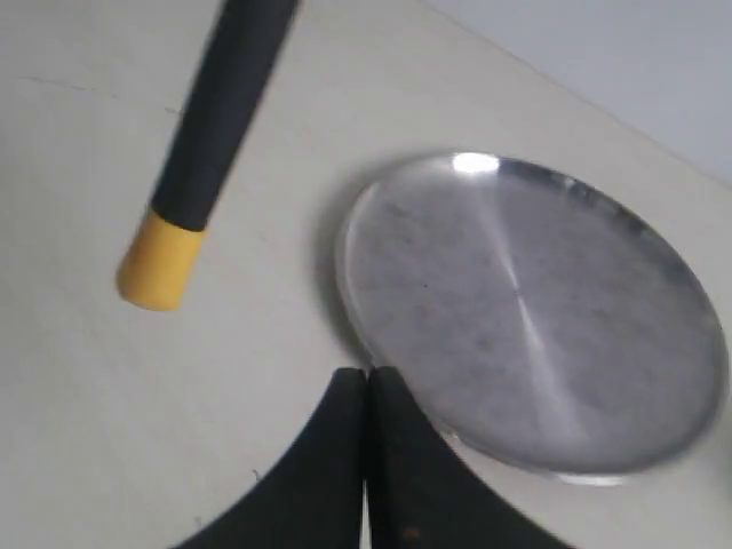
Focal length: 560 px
Please report the distance between the lens and the plate at (526, 302). In cm, please. Just the number.
=> 37.6
